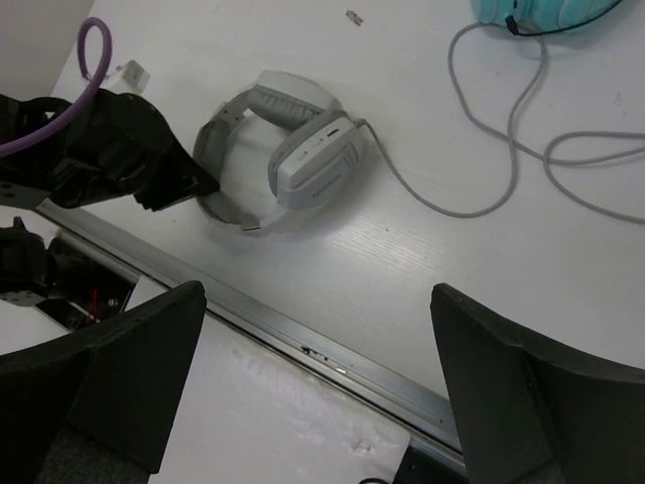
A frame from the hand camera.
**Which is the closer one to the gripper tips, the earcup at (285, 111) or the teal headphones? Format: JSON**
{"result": "earcup"}

